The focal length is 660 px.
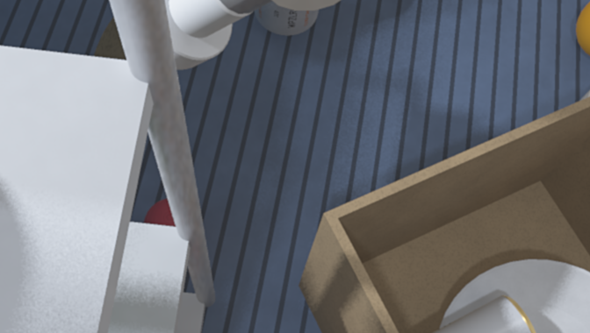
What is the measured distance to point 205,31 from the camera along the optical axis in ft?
1.533

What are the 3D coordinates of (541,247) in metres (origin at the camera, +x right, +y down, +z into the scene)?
(0.259, 0.086, 0.694)

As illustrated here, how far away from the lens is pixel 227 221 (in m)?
0.683

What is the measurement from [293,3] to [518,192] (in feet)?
1.392

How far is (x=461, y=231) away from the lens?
69.5 centimetres

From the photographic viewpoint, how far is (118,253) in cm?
23.2

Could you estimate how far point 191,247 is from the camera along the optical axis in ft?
1.494

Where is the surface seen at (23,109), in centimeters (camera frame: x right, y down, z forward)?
(-10.1, -2.1, 24.4)

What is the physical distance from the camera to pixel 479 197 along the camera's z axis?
645mm

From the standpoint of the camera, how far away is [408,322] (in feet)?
2.138

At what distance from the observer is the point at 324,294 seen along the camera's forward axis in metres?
0.564

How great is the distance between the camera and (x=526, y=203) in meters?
0.713

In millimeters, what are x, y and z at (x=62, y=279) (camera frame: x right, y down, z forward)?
(-78, 38, 220)

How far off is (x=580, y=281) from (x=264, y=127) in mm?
353
